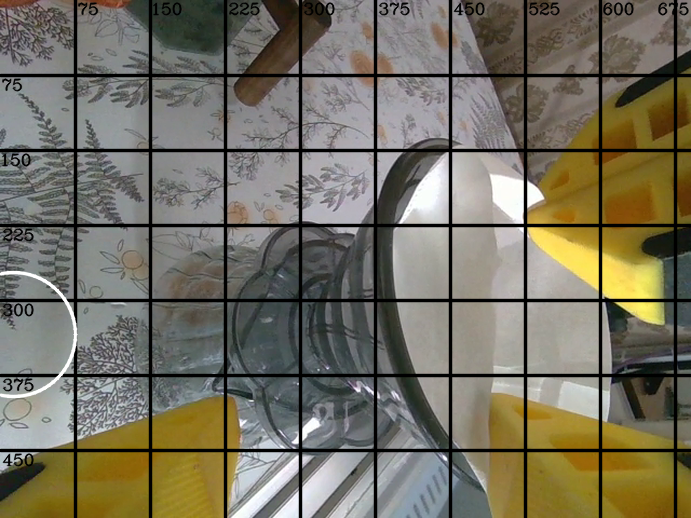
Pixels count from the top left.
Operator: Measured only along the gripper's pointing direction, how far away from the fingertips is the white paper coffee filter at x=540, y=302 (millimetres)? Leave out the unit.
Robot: 52
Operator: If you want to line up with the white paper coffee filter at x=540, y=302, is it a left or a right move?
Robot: right
